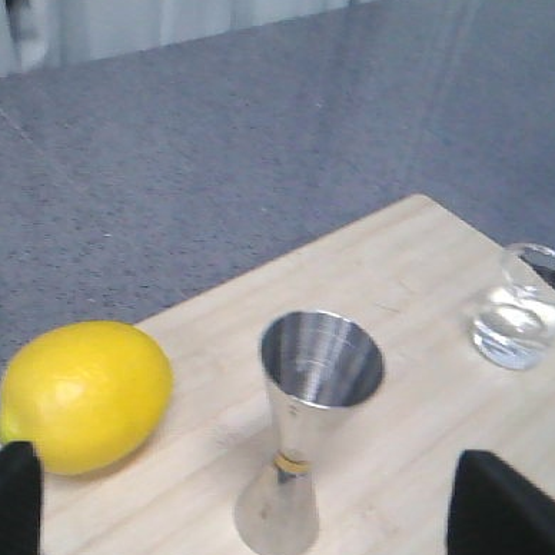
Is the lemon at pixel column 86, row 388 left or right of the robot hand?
left
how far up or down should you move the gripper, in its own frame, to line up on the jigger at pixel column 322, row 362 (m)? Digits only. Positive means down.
+0.049
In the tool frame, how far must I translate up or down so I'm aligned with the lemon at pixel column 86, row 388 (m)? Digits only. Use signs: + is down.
+0.072
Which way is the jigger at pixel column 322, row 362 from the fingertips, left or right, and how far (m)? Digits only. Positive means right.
+0.030
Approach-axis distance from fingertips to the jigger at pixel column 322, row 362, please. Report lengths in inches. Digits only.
5.9
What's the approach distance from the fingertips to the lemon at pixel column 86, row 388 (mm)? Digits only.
174
